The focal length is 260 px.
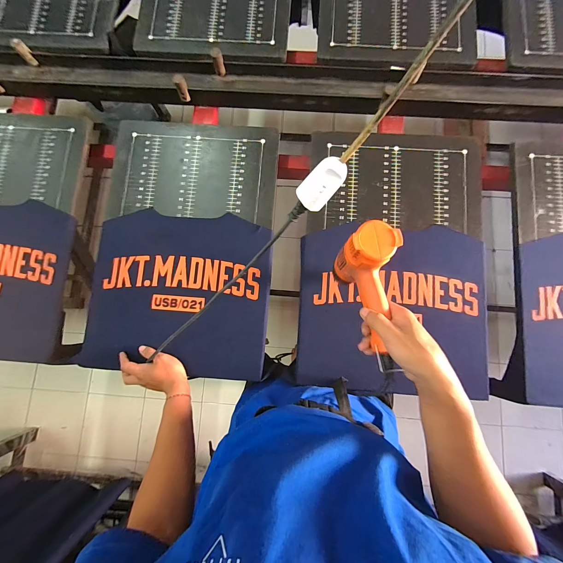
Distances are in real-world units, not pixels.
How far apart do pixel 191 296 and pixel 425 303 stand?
525 millimetres

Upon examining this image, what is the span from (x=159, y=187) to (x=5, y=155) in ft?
1.362

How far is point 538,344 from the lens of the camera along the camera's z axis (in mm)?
571

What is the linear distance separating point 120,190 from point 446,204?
2.565ft

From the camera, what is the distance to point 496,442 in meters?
1.368

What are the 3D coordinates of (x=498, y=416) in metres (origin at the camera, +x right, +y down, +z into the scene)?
(1.146, 0.715, 1.382)

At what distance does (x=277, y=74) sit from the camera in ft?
2.172

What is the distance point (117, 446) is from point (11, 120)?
5.217ft

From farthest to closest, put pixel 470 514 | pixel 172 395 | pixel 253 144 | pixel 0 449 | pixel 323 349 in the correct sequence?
pixel 0 449
pixel 253 144
pixel 323 349
pixel 172 395
pixel 470 514

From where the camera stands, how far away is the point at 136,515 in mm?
367

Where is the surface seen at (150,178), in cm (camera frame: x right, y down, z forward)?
(-32.1, -25.3, 64.0)

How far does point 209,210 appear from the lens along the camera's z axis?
0.625 m

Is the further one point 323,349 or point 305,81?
point 305,81

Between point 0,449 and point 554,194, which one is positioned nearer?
point 554,194

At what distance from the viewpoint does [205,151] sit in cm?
64.6

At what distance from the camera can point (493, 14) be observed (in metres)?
0.685

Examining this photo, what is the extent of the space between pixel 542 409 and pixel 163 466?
1889mm

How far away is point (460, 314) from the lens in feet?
1.902

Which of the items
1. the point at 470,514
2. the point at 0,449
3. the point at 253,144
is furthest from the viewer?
the point at 0,449

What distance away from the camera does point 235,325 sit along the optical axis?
59.0cm

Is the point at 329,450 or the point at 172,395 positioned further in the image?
the point at 172,395

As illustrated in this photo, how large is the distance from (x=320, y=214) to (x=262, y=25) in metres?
0.546

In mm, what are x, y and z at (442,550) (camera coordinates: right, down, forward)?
(136, 227, 221)
